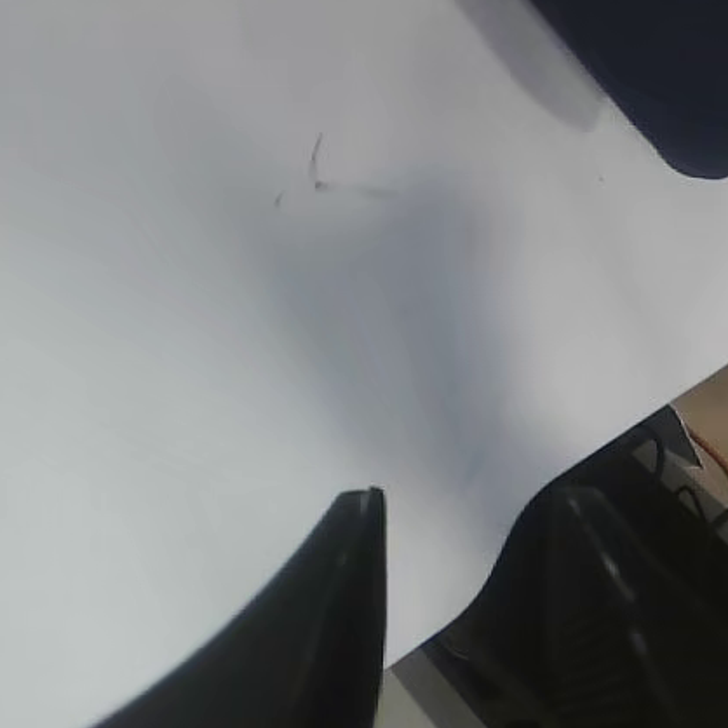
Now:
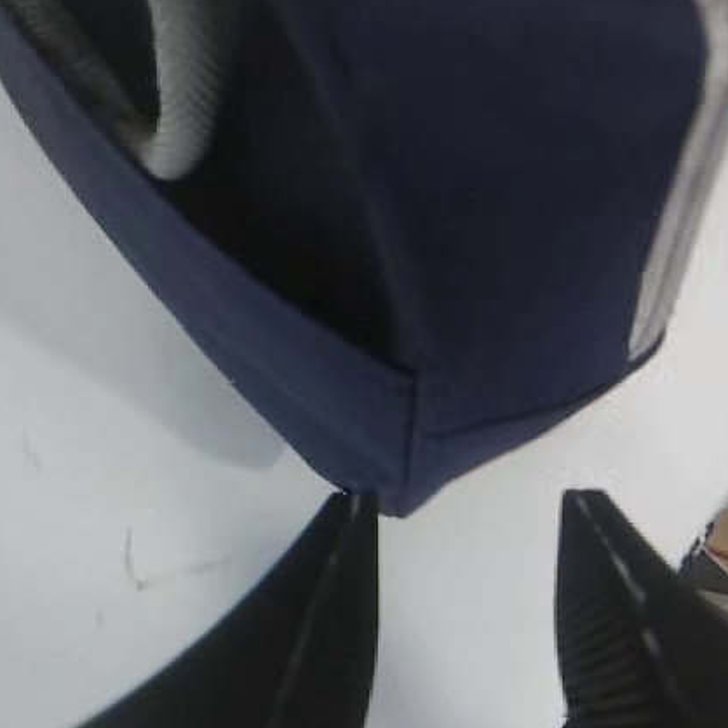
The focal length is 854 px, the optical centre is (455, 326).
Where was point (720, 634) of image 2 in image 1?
on the gripper
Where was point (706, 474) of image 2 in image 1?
out of view
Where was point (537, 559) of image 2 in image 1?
[644, 296]
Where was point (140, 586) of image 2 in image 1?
[317, 187]
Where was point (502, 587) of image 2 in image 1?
[608, 308]
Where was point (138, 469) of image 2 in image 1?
[340, 83]
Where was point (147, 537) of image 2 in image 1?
[333, 147]
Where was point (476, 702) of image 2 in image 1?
[557, 392]
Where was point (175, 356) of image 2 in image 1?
out of view
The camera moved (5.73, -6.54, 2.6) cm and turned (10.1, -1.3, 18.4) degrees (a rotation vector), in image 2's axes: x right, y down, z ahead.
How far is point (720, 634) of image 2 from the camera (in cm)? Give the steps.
Same point in image 1: it moves with the camera, so can't triangulate
Estimated depth ≈ 8.1 cm
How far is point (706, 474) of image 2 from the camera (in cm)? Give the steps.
Same point in image 1: out of view, so can't triangulate
Estimated depth ≈ 35.7 cm
